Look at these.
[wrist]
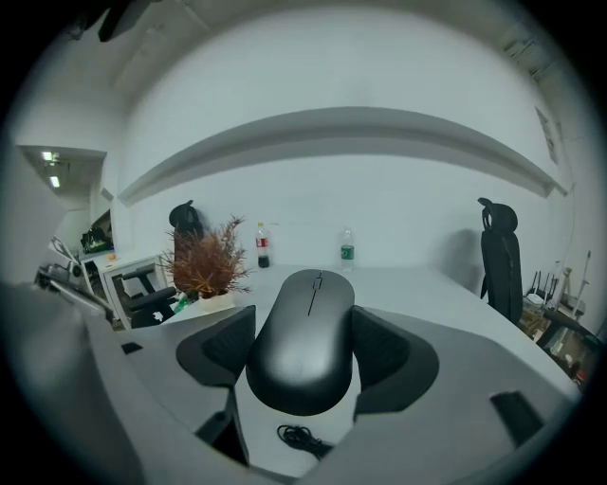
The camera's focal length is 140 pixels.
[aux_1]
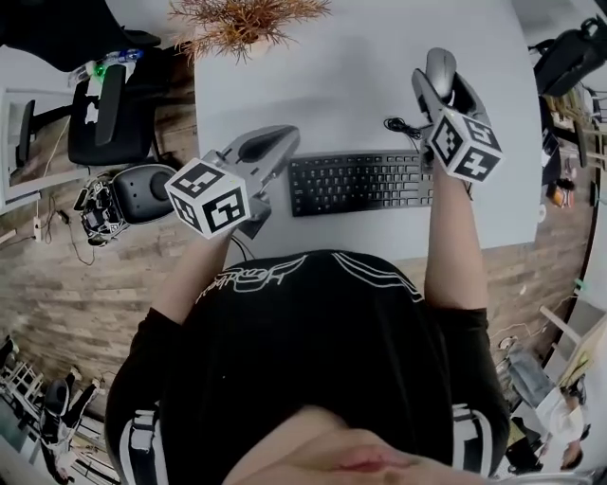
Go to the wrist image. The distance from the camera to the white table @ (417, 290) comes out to 0.43 meters.
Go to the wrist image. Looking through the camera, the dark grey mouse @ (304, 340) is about 0.07 meters away.
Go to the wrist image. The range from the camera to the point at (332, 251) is 0.73 meters.
